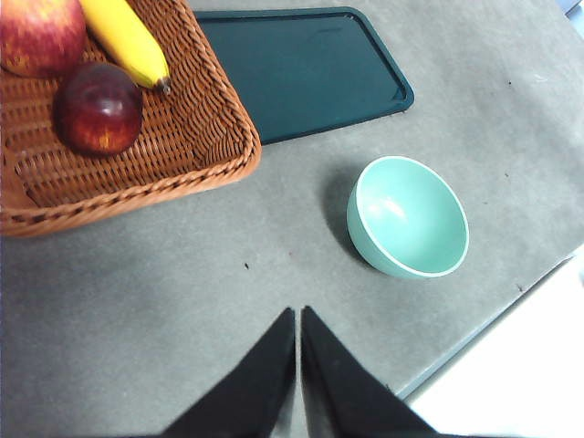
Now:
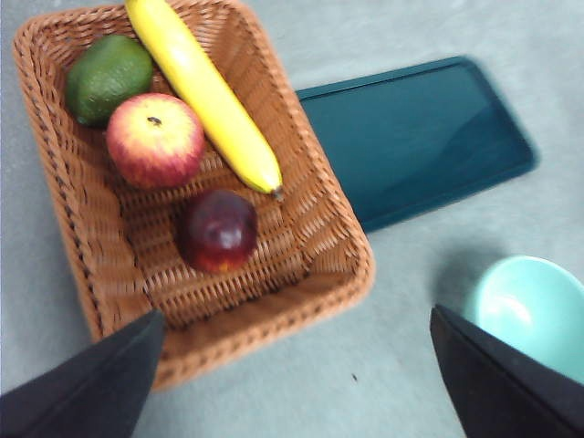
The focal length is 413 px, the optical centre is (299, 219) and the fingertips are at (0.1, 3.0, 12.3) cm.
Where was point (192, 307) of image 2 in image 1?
[72, 191]
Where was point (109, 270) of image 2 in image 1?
out of view
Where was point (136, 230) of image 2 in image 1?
[9, 114]
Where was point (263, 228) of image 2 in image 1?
[151, 125]
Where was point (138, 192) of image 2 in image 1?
[14, 79]
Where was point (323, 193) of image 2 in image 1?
[211, 84]
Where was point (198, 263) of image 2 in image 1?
[75, 132]
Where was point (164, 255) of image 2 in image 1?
[40, 139]
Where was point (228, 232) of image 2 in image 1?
[108, 98]
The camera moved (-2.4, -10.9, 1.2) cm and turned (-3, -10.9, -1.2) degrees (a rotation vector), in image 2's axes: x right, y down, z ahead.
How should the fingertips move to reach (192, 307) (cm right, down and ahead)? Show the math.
In image 1: (72, 191)
Lens distortion: small
Without the rotation = (72, 191) rotated by (3, 10.9, 1.2) degrees = (166, 169)
Parallax in y = 169 - 307 = -138 px
Pixels from centre = 169 - 219 = -50 px
Depth = (focal length * move down - pixels from centre * move ahead) / parallax = (413 * (-10.9) - (-50) * 1.2) / (-138) = (-4501.7 - (-60)) / (-138) = -4441.7 / (-138) = 32.2 cm
Right of the camera = (x - centre x) * depth / focal length = (192 - 299) * 32.2 / 413 = -8.3 cm
Down from the camera = (y - centre y) * depth / focal length = (307 - 219) * 32.2 / 413 = 6.9 cm
From the fingertips = (right, down, depth) - fingertips = (-8.3, 6.9, 32.2) - (0.1, 3.0, 12.3) = (-8.4, 3.9, 19.9) cm
Between the fingers? no
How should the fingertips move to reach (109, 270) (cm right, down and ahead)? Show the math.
In image 1: out of view, so can't triangulate
Estimated depth ≈ 28.1 cm
Right of the camera = (x - centre x) * depth / focal length = (109 - 299) * 28.1 / 413 = -12.9 cm
Down from the camera = (y - centre y) * depth / focal length = (270 - 219) * 28.1 / 413 = 3.5 cm
From the fingertips = (right, down, depth) - fingertips = (-12.9, 3.5, 28.1) - (0.1, 3.0, 12.3) = (-13.0, 0.5, 15.8) cm
Between the fingers? no
